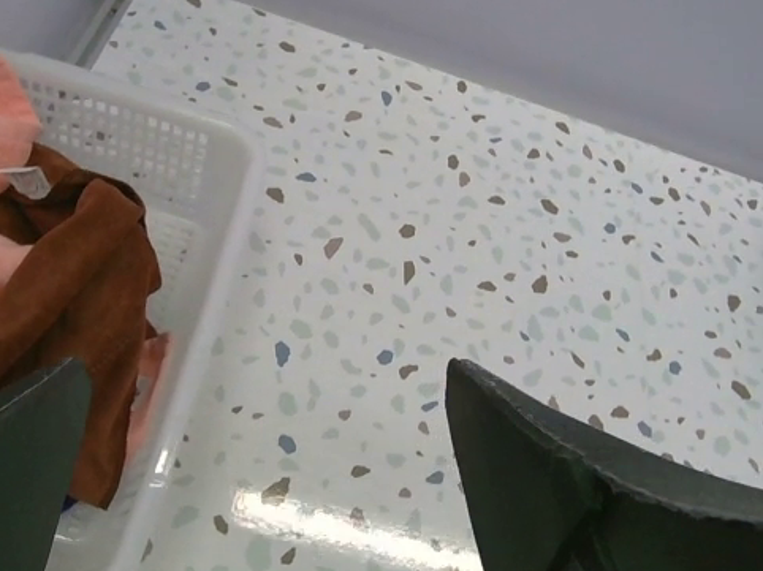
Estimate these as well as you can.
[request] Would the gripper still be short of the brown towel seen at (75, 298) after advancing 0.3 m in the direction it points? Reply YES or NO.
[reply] NO
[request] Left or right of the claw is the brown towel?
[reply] left
